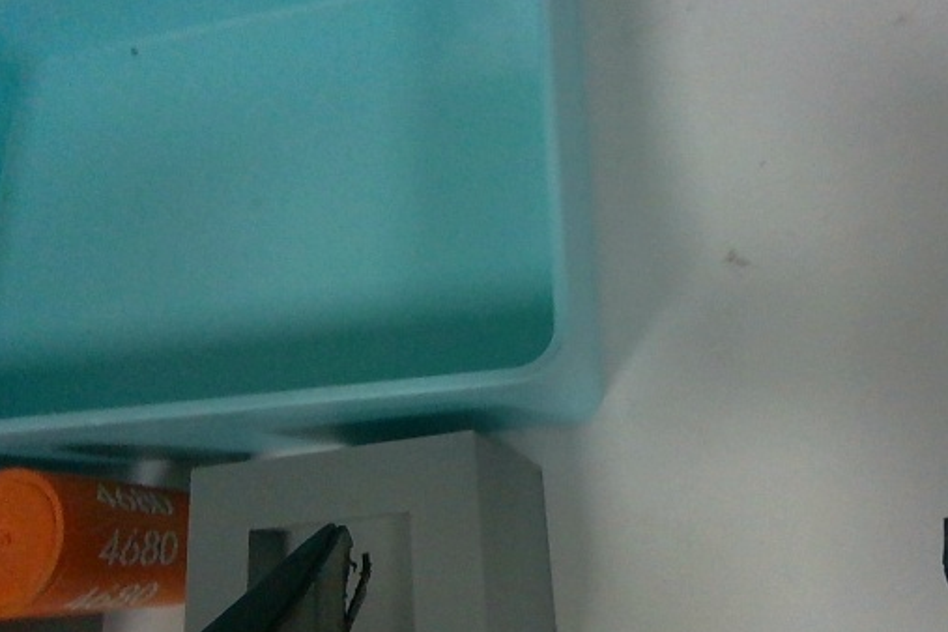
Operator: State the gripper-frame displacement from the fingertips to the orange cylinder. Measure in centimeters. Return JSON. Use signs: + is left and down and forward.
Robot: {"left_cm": 16.2, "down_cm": 9.0, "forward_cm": 9.1}
